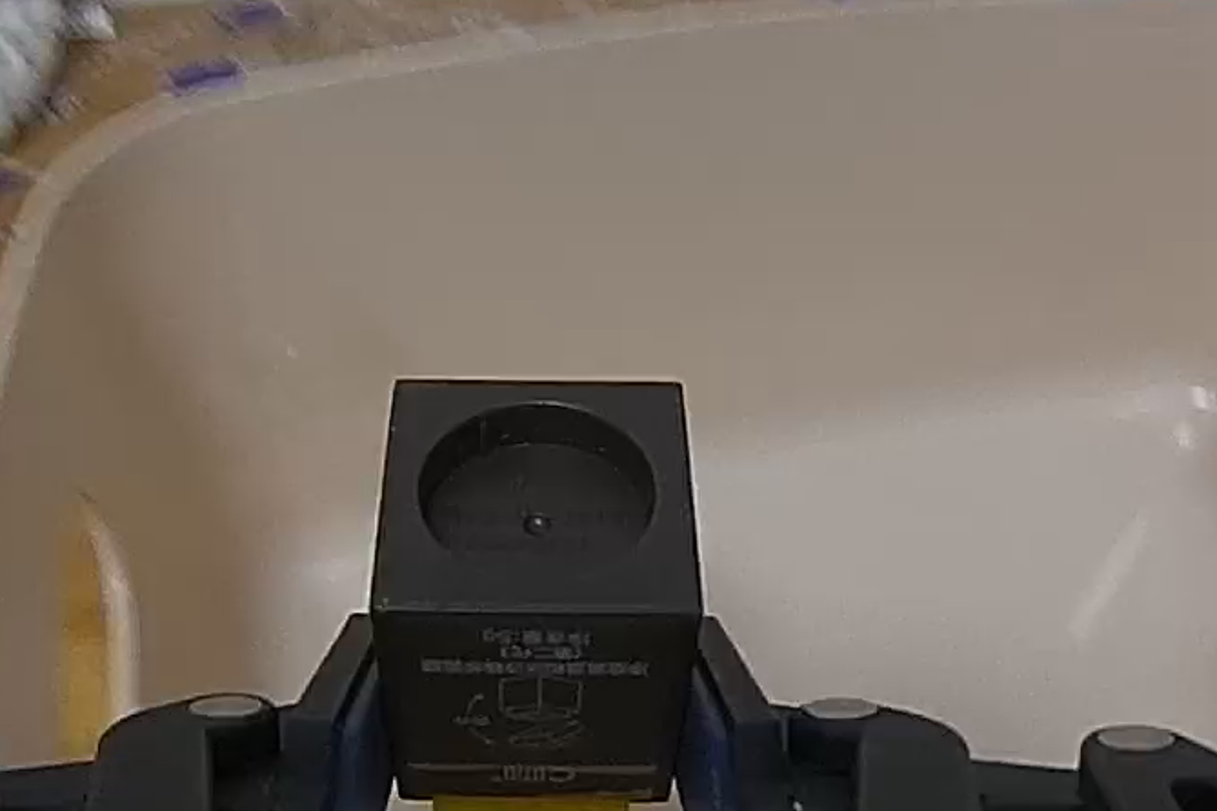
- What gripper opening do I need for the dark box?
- It measures about 3.1 cm.
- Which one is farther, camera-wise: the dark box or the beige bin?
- It would be the beige bin.
